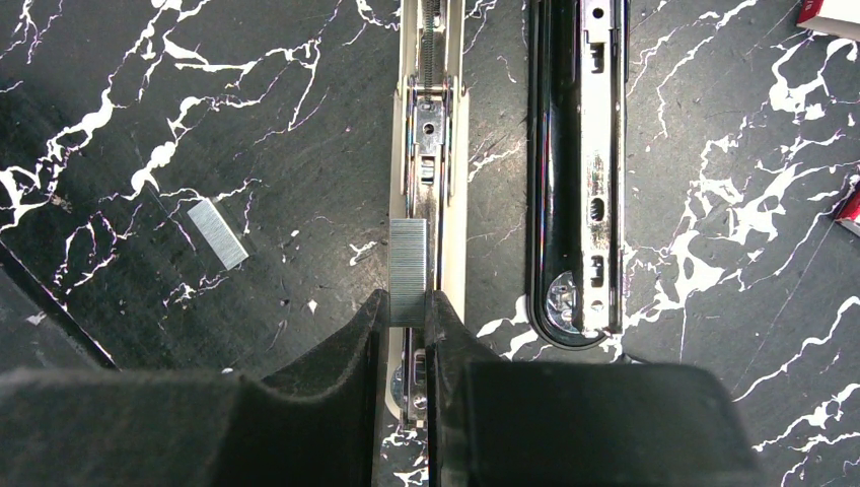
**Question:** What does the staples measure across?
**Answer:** About 1.3 cm, judging by the image.

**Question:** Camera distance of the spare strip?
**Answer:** Looks like 19.5 cm.

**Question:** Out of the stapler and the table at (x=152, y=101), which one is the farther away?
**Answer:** The table lies farther out.

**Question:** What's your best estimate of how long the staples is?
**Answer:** Best guess, 3.7 cm.

